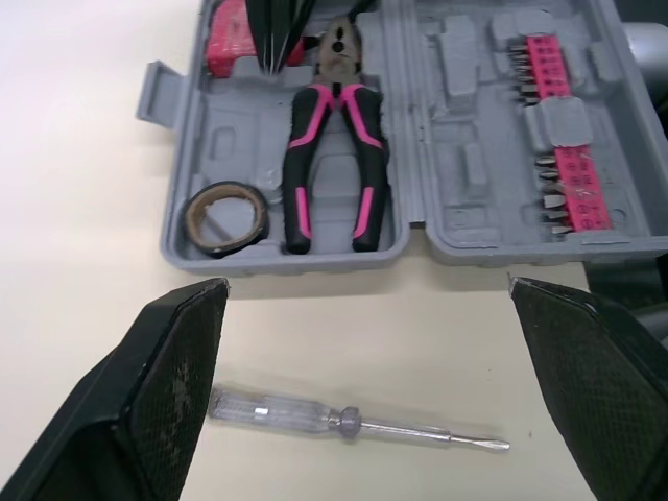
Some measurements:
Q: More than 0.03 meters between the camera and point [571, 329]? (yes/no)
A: Yes.
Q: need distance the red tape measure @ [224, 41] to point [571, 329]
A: 0.251 meters.
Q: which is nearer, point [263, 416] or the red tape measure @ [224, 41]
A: Point [263, 416].
